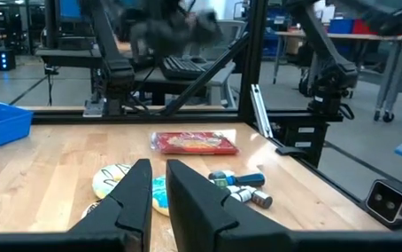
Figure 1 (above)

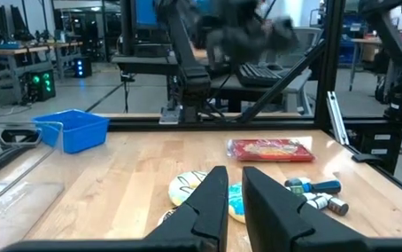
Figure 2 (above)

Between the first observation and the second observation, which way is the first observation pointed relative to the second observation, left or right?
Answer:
Right
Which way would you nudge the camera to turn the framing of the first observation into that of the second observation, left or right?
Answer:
Left
